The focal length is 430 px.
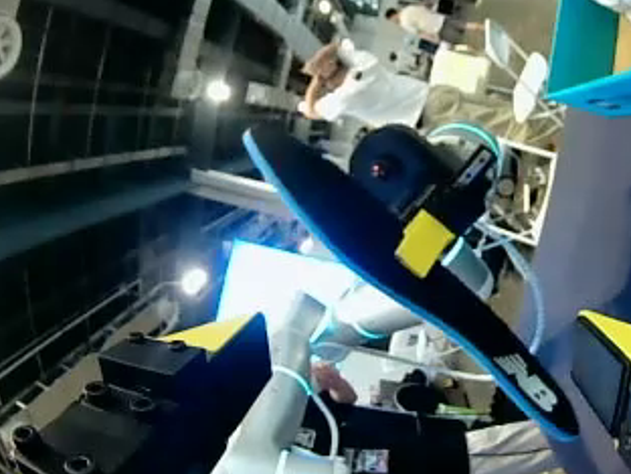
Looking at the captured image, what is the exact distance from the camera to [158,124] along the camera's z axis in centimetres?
630.6

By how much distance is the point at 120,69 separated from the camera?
5125 millimetres

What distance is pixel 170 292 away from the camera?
23.653 ft

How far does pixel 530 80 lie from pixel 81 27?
4904mm

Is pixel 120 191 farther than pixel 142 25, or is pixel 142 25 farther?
pixel 120 191

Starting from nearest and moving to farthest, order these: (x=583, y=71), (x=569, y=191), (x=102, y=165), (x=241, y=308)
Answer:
(x=583, y=71)
(x=569, y=191)
(x=241, y=308)
(x=102, y=165)

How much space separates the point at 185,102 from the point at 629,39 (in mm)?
6939

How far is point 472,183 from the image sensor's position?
29.5 cm

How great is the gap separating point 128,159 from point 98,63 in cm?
157.0

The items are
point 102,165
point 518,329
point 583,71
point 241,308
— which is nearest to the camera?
point 583,71

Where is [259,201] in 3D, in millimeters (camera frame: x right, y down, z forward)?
(-905, -547, 6857)

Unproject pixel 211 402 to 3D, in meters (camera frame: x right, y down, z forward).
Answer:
(-0.026, 0.039, 0.093)

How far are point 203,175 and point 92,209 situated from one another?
217.7 cm

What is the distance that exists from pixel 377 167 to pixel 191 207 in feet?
24.20

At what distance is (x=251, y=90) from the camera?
7545 millimetres

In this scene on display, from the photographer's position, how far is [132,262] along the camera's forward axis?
21.152ft

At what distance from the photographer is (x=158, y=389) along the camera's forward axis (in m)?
0.08

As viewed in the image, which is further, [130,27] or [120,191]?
[120,191]

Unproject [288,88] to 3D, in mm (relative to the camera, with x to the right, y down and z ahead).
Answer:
(-617, -2892, 8099)

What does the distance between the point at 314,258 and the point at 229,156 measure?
19.722 feet

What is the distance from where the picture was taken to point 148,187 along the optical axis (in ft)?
20.66

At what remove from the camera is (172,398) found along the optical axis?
0.08 m

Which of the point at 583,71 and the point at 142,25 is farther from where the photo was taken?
the point at 142,25
